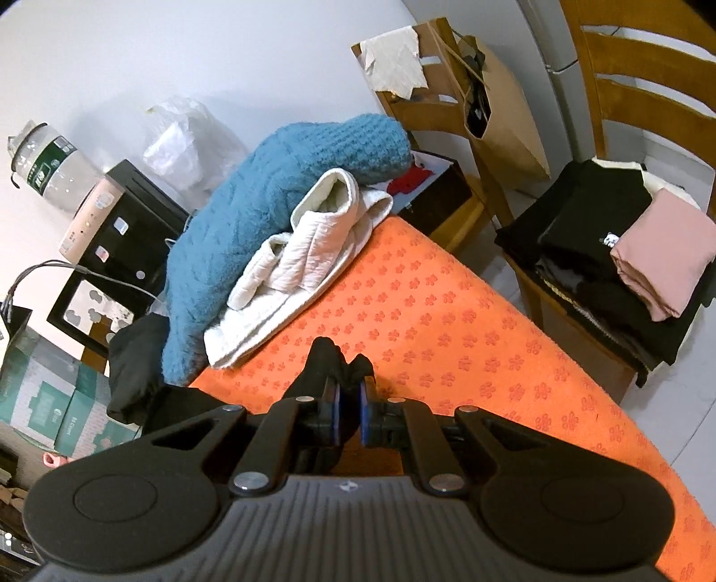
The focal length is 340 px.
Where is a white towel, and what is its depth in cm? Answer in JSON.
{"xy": [291, 269], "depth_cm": 35.4}
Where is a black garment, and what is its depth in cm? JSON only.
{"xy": [135, 346], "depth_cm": 52.3}
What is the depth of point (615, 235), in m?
0.401
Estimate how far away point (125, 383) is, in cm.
46.5
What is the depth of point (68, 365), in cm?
46.7
